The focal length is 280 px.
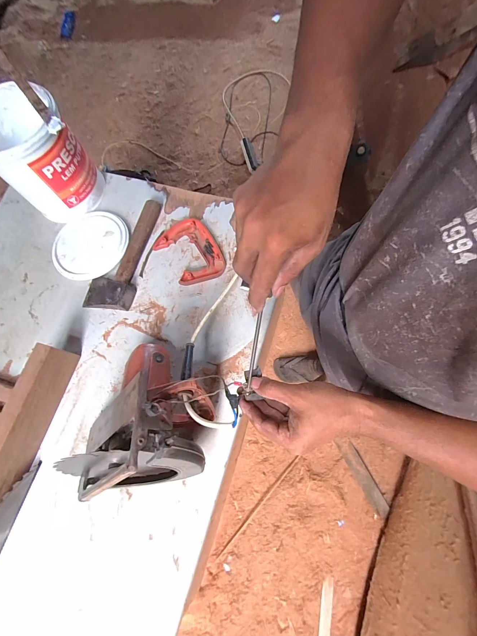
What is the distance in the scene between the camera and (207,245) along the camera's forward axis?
636 millimetres

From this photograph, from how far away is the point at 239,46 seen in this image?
5.999 feet

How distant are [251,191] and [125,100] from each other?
1.993 m

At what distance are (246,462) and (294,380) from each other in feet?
1.329

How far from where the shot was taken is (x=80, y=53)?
180.7 cm

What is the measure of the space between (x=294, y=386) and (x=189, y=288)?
35.7 cm

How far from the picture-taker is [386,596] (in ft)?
2.840

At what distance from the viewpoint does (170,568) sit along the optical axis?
1.447ft

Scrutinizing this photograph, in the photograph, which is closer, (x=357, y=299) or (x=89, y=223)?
(x=357, y=299)

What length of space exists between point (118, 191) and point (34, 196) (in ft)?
0.578

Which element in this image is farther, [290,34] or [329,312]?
[290,34]

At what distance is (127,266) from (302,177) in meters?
0.466

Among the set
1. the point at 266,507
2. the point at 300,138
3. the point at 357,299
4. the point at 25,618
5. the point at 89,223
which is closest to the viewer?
the point at 300,138

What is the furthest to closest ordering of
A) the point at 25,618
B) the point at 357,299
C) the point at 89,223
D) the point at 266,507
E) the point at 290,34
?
1. the point at 290,34
2. the point at 266,507
3. the point at 89,223
4. the point at 25,618
5. the point at 357,299

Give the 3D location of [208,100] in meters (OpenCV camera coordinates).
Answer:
(-0.178, -1.249, 1.709)

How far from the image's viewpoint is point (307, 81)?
0.252 m

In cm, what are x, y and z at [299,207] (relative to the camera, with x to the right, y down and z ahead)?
(5.2, -9.3, 24.8)

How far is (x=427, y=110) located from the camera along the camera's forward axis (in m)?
1.278

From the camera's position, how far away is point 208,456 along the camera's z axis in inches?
19.43

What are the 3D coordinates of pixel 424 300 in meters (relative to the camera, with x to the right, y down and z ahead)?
(0.174, -0.014, 0.267)

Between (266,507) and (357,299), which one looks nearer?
(357,299)

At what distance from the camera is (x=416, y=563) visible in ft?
2.680

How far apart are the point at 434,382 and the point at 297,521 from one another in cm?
107.9
